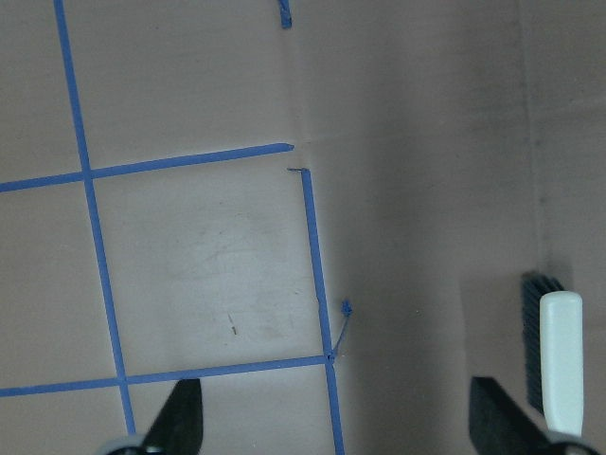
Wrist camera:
Query: what sideways move puts the gripper in line with the white brush handle at 562,305 (millimeters)? No need to be exact. Don't use digits.
Result: two hundred thirty-two millimetres to the right
Query: How far past the fingertips, in the pointing direction, is the white brush handle at 562,305 (millimeters)? No need to be exact. Don't use digits.
Result: two hundred fifty-eight millimetres
